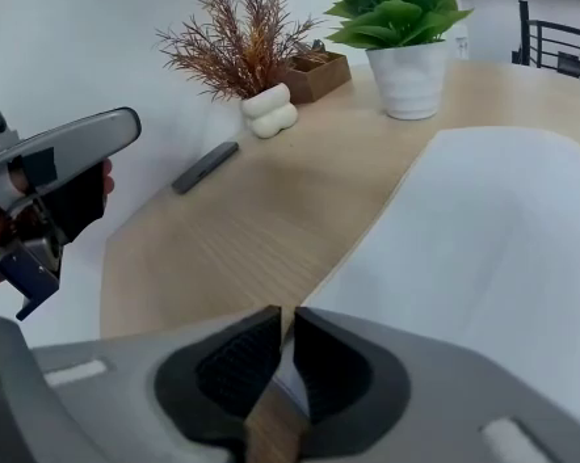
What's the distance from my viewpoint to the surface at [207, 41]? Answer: 22.2cm, roughly.
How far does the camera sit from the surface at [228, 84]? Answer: Maybe 27.3cm.
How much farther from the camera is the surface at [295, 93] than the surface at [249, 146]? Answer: It's 6.1cm deeper.
